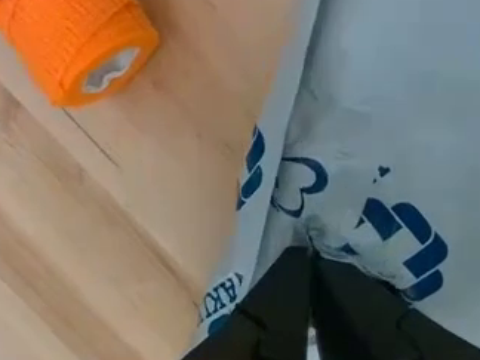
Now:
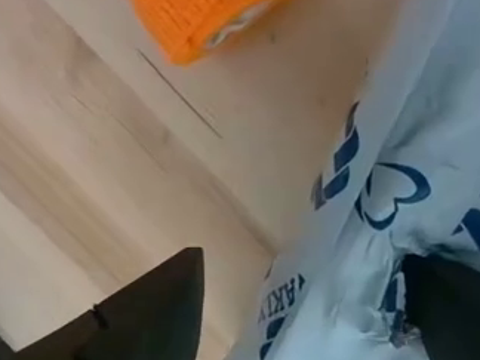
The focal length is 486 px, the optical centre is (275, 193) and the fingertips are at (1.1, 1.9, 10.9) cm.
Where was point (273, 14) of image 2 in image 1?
[149, 63]
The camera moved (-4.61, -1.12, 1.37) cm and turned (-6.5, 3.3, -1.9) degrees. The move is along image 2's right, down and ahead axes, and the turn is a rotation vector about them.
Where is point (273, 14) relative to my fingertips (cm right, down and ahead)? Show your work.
Match in image 1: (149, 63)
Lens distortion: small
With the camera's turn undone = (149, 63) rotated by (6.5, -3.3, 1.9) degrees = (119, -6)
Disparity in x = 119 − 273 = -154 px
Pixels from centre = 119 − 275 = -156 px
Depth = (focal length × move right − pixels from centre × move ahead) ÷ disparity = (486 × (-4.61) − (-156) × 1.37) ÷ (-154) = (-2240.46 − (-213.72)) ÷ (-154) = -2026.74 ÷ (-154) = 13.2 cm
Right of the camera = (x − centre x) × depth ÷ focal length = (273 − 275) × 13.2 ÷ 486 = -0.1 cm
Down from the camera = (y − centre y) × depth ÷ focal length = (14 − 193) × 13.2 ÷ 486 = -4.9 cm
From the fingertips = (right, down, depth) − fingertips = (-0.1, -4.9, 13.2) − (1.1, 1.9, 10.9) = (-1.2, -6.8, 2.3) cm
Between the fingers? no
